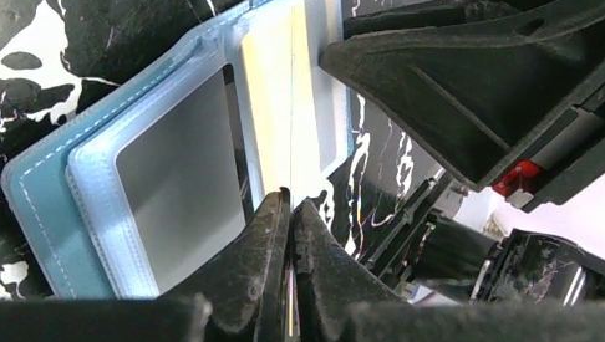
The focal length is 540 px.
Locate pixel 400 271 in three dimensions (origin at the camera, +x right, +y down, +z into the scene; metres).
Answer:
(0.080, 0.082, 0.445)

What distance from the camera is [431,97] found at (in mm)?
204

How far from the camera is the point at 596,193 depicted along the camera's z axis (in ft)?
2.181

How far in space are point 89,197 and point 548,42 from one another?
0.143m

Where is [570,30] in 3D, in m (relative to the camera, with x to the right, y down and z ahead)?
(0.080, -0.042, 0.158)

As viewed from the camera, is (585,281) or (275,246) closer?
(275,246)

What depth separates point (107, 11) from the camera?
0.141 m

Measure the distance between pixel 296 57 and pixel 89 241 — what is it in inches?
3.96

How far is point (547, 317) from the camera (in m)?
0.034

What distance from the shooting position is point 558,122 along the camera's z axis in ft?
0.586

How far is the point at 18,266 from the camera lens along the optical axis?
0.486 feet

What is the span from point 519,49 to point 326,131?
9.0 cm

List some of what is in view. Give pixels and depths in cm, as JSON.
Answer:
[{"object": "card holder", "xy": [153, 168], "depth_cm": 15.9}]

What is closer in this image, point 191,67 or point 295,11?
point 191,67

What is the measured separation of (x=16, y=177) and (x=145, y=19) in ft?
0.186

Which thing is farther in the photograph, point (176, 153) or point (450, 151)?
point (450, 151)

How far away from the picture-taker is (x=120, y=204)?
151 mm

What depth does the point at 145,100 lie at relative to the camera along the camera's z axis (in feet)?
0.487
